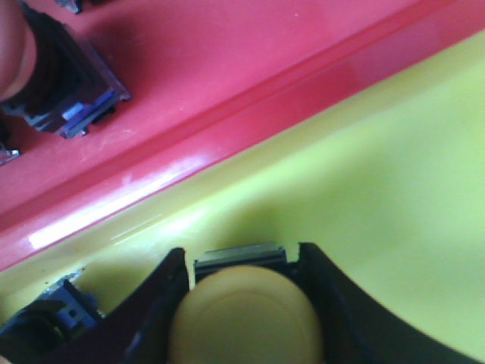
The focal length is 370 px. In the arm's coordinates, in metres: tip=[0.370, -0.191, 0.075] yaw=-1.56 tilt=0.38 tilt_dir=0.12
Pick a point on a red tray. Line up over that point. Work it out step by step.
Red tray: at (220, 75)
Where the gripper would land: (249, 275)
Error right in the picture ≈ -0.014 m
Error up in the picture ≈ 0.077 m
Picture right, in the arm's axes = (cos(yaw), sin(yaw)) = (cos(-1.56), sin(-1.56)) = (0.011, -1.000)
Picture up, in the arm's axes = (-sin(yaw), cos(yaw)) = (1.000, 0.011)
Move = error right × picture right + error up × picture up = -0.014 × (0.011, -1.000) + 0.077 × (1.000, 0.011) = (0.077, 0.015) m
Goal = tip + move = (0.370, -0.191) + (0.077, 0.015) = (0.447, -0.176) m
Distance to move = √(0.077² + 0.015²) = 0.078 m
Lined up before moving (within 0.02 m)? 0.078 ≥ 0.02, so no
